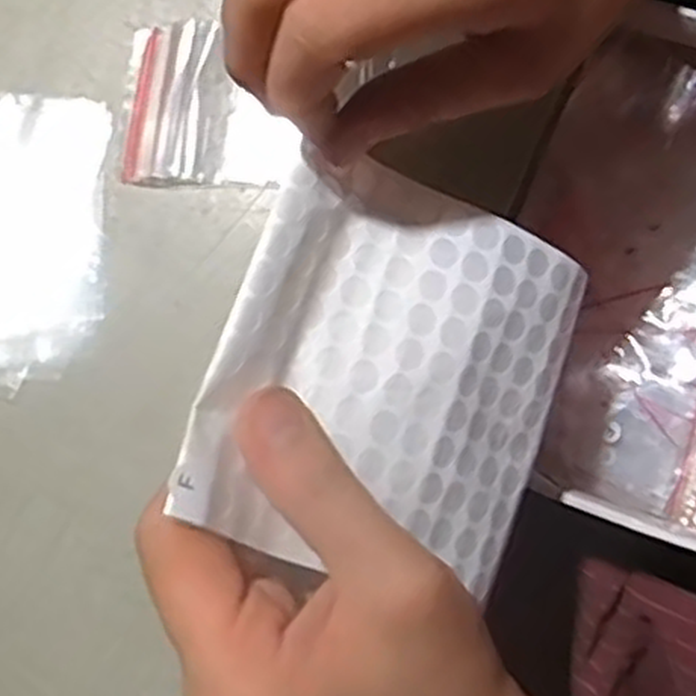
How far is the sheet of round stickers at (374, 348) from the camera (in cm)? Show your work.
Opposite edges: (439, 192), (307, 569)
Physical size ≈ 12.6 cm
Apparent size = √((439 − 307)² + (569 − 192)²) = 399 px
Focal length ≈ 890 px
Distance = focal length × physical size ÷ apparent size = 890 × 12.6 ÷ 399 = 28.1 cm
